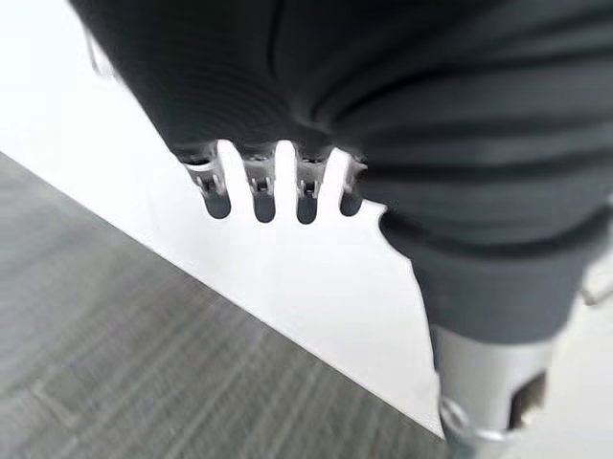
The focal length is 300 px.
In this picture, how far from the camera is the spot at (535, 305) in cm? Answer: 6.2 centimetres.
In this picture, how far from the camera is the spot at (19, 253) in cm? Answer: 80.1 centimetres.
In this picture, how far from the camera is the spot at (110, 155) in cm? Answer: 86.9 centimetres.
In this picture, how far from the camera is the spot at (599, 334) in cm? Answer: 41.4 centimetres.
In this picture, how far from the camera is the spot at (346, 407) in cm? Answer: 69.6 centimetres.
